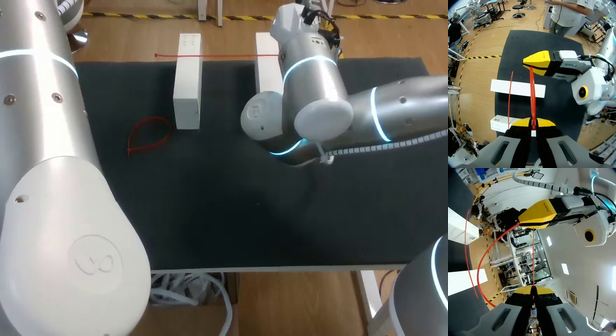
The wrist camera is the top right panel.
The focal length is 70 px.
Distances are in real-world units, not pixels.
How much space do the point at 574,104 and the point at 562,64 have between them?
46.8cm

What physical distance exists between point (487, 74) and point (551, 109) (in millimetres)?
1297

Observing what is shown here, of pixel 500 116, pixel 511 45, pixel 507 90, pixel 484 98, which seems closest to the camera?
pixel 507 90

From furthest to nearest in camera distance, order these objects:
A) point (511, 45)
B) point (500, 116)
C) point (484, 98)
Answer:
point (484, 98)
point (511, 45)
point (500, 116)

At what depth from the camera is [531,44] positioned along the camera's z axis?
0.50 m

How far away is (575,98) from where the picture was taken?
15.2cm

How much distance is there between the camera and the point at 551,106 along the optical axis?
0.46 metres

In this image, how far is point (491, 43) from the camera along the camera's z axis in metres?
1.30

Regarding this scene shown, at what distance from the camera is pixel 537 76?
1.552ft

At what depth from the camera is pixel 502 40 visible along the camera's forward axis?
1.31 metres

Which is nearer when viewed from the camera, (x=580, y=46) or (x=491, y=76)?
(x=580, y=46)

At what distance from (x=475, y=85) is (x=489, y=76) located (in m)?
0.38

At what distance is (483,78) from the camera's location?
1204 mm

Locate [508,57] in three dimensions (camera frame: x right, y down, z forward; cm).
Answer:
(-16.6, -18.8, 47.7)

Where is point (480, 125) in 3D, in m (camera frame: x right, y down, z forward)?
(-1.086, 0.843, 1.095)

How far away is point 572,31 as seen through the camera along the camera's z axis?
125.6 centimetres

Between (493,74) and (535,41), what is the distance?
3.370 feet

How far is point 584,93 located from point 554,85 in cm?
35.6

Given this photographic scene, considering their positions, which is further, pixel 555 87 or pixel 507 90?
pixel 555 87

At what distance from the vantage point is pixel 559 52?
119 millimetres

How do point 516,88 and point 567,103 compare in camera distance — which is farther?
point 567,103

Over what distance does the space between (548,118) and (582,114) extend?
0.993 feet

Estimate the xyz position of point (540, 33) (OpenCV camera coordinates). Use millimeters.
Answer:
(64, -422, 516)
